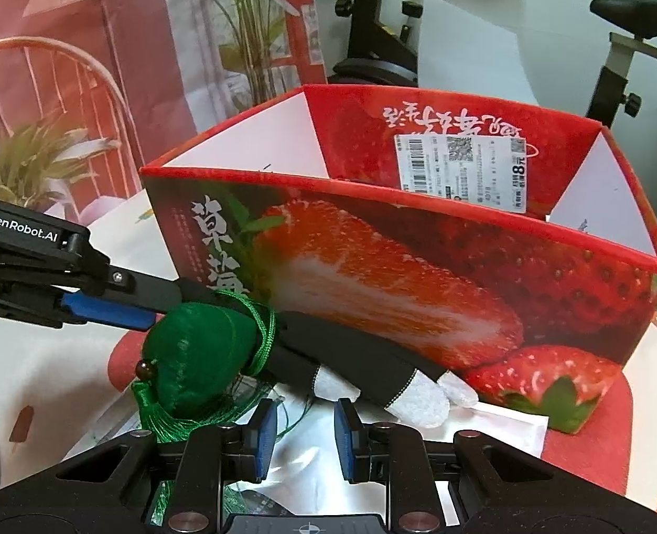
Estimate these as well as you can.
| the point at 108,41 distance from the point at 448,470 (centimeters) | 60.5 |
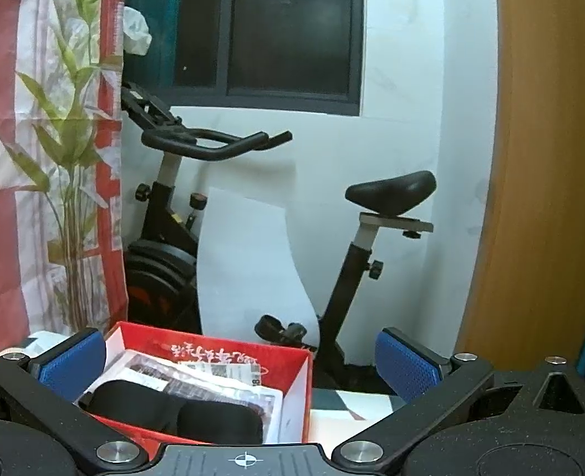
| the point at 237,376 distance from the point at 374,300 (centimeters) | 92.1 |
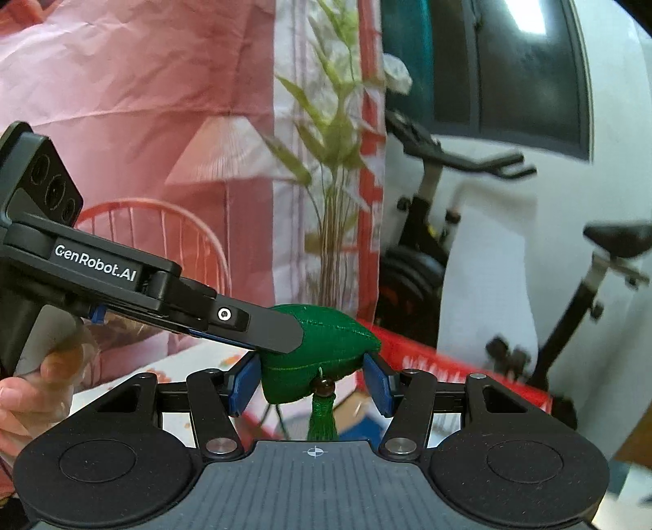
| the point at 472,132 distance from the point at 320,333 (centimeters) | 130.2 |
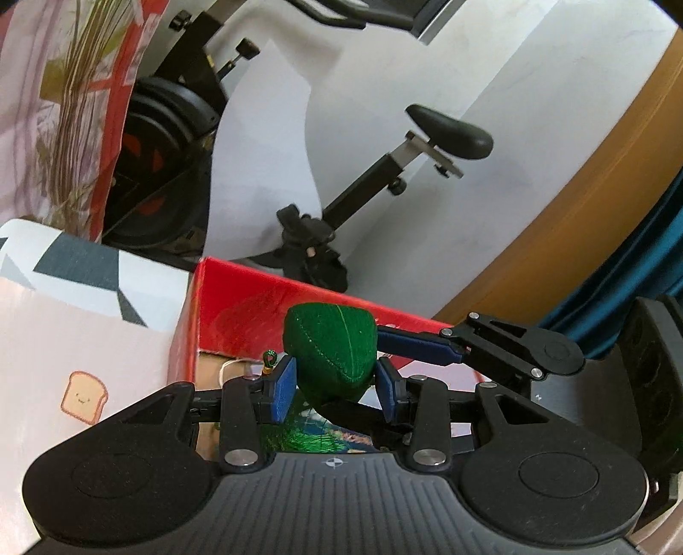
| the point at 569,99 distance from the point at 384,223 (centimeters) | 81.4 |
